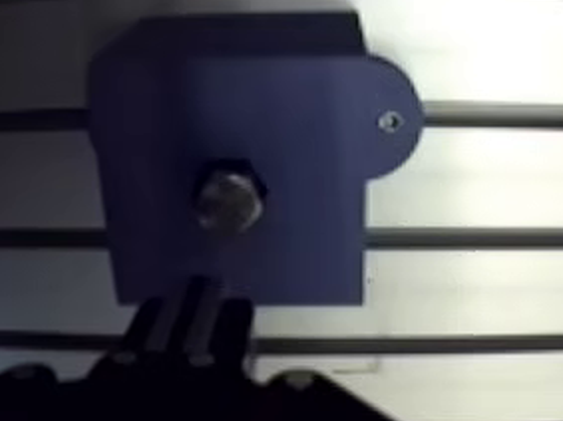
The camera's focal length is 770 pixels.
**Question:** Tell me how far into the scene the surface at [174, 38] sits, measured from the camera.
[A] 0.102m
[B] 0.222m
**Answer:** [B]

**Question:** Distance of the surface at [492, 290] from camera < 0.1m?
[A] Yes
[B] No
**Answer:** [B]

**Question:** The surface at [480, 60] is how far from the camera?
[A] 0.260m
[B] 0.536m
[C] 0.061m
[D] 0.126m
**Answer:** [A]

**Question:** What distance is there between the surface at [480, 60] and the surface at [400, 227]?
[A] 0.239m
[B] 0.433m
[C] 0.132m
[D] 0.073m
**Answer:** [D]

**Question:** How far are the surface at [492, 290] and the surface at [174, 38] from each other?
[A] 0.051m
[B] 0.091m
[C] 0.162m
[D] 0.289m
**Answer:** [C]

